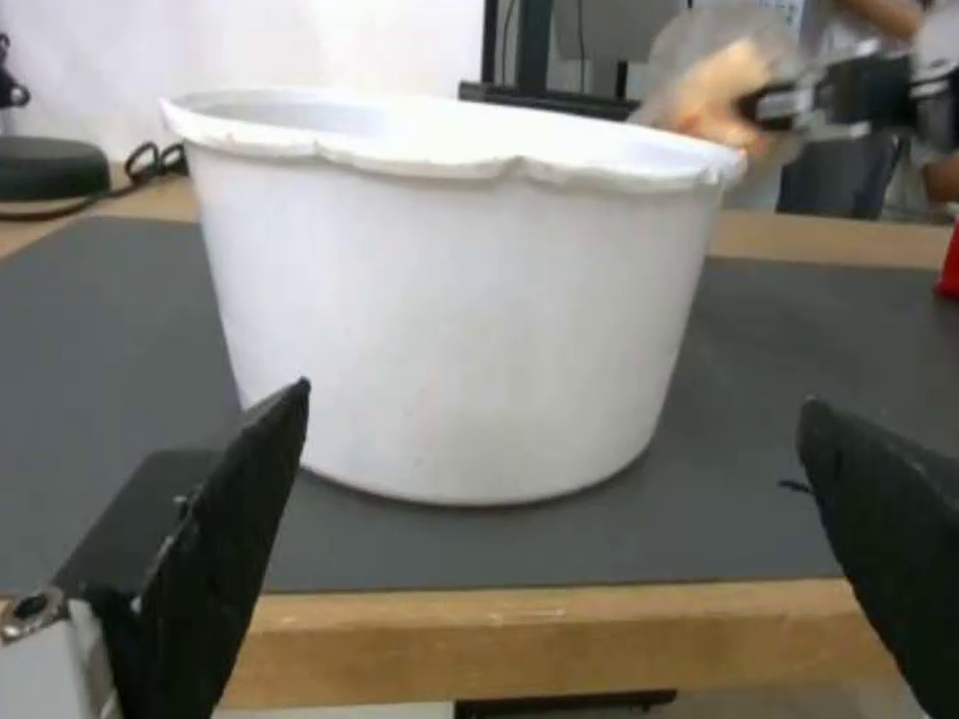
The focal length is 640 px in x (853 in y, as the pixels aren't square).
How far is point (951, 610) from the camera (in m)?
0.089
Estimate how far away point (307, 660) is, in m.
0.193
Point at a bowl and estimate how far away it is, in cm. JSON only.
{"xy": [450, 299], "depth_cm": 19.0}
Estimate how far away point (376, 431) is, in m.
0.214
